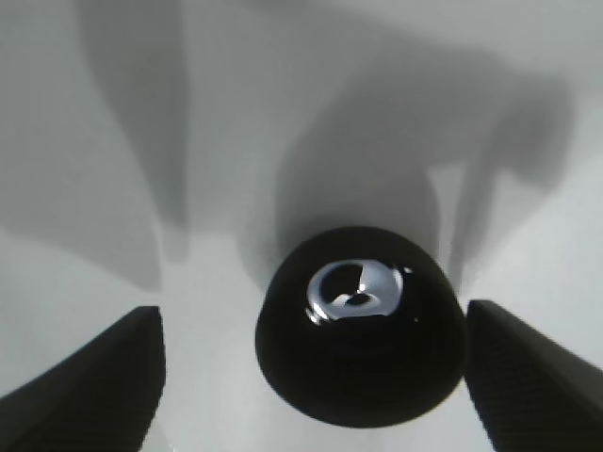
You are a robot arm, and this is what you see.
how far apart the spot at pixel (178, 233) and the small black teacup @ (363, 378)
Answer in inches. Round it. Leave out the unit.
3
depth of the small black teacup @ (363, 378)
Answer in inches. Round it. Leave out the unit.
5
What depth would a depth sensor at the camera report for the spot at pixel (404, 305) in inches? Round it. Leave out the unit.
5
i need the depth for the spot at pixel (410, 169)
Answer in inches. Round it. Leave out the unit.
5
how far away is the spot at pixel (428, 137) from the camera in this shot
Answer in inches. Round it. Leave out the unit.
5
